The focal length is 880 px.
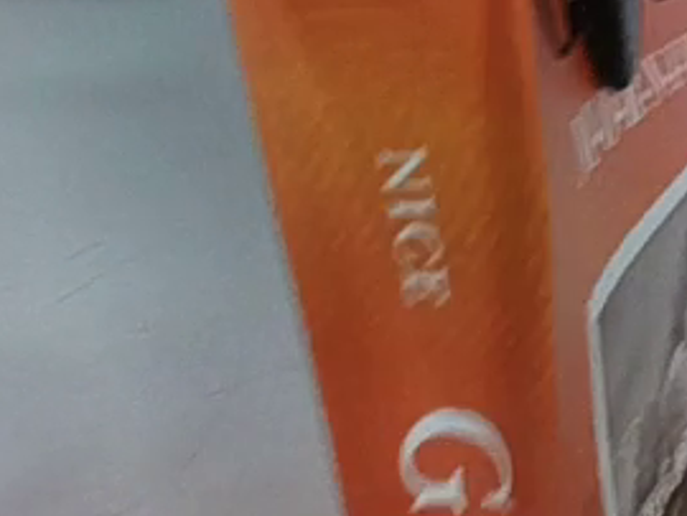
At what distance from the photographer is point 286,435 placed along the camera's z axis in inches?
13.16

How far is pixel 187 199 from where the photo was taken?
0.364 m

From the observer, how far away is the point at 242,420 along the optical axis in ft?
1.079

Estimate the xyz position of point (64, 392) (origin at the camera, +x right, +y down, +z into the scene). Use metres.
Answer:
(-0.098, 0.049, 0.298)

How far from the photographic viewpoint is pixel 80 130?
353 millimetres

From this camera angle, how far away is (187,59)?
403mm

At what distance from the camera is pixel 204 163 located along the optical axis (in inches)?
14.88

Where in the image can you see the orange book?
(431, 268)

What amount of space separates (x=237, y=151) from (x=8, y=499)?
0.619 feet

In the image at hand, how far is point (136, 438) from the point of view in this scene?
30.4 centimetres

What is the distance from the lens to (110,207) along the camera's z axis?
344 mm

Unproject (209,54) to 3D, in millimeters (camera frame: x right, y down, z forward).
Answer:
(-65, -97, 411)
